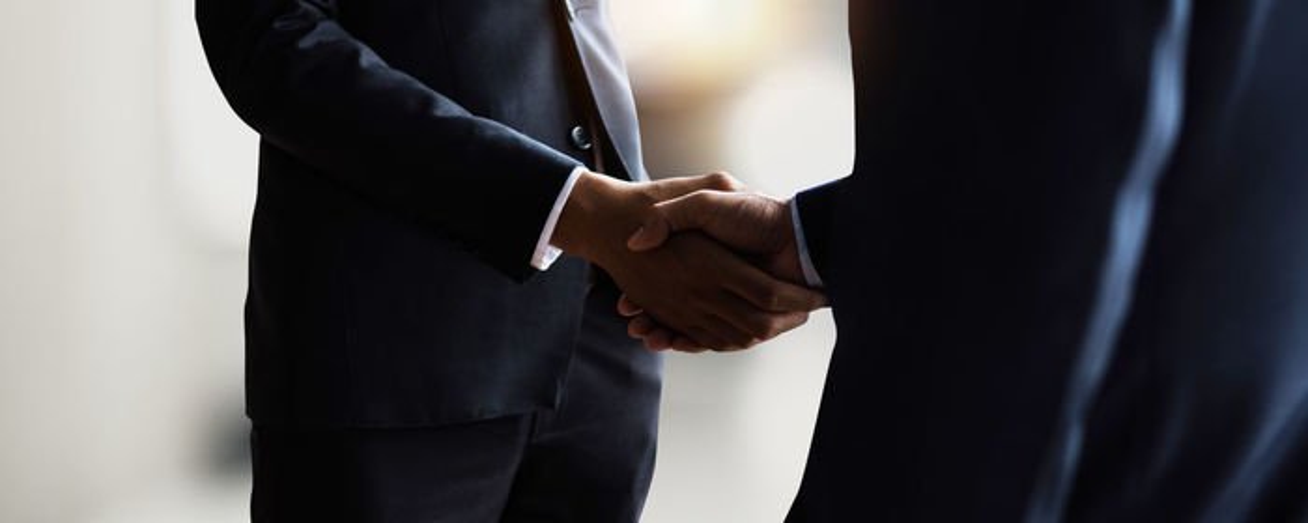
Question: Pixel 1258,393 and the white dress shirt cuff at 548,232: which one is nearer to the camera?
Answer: pixel 1258,393

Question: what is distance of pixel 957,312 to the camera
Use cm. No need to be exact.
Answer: 109 centimeters

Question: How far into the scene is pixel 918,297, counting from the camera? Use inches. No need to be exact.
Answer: 44 inches

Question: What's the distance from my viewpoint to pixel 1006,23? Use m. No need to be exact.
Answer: 1.07 meters

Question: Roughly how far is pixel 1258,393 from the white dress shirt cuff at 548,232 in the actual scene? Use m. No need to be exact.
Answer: 0.63 meters

